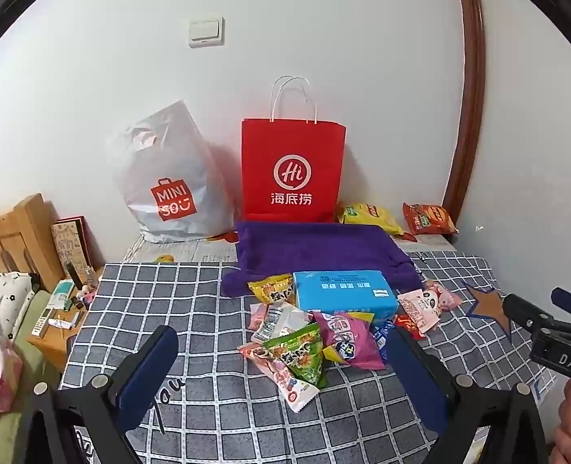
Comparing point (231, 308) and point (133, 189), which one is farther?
point (133, 189)

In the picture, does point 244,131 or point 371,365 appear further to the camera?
point 244,131

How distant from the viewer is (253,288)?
35.9cm

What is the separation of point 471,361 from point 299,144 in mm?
538

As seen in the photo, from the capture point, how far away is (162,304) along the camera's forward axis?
0.378 m

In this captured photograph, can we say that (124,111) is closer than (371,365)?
No

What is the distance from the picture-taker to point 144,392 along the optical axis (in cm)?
6.3

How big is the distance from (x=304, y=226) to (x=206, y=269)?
249 millimetres

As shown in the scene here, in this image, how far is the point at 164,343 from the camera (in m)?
0.084

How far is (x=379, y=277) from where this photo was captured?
0.385 m

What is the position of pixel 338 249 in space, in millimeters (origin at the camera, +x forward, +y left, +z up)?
(549, -120, -39)

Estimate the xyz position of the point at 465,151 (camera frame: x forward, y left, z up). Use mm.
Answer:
(633, -590, 282)

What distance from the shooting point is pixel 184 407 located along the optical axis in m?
0.226

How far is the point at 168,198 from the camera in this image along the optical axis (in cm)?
50.5

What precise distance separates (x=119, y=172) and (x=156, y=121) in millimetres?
162

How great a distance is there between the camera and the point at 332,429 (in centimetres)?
21.6

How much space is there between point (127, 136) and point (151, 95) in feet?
0.614

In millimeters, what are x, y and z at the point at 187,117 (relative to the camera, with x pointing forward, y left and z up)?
(434, 193, 235)

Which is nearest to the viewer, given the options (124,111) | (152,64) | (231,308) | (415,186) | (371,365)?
(371,365)

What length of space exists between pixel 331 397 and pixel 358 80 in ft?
2.271

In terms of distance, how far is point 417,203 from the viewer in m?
0.755

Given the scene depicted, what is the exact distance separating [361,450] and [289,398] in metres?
0.111

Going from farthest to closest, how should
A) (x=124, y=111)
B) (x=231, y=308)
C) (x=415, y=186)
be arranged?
(x=415, y=186) → (x=124, y=111) → (x=231, y=308)
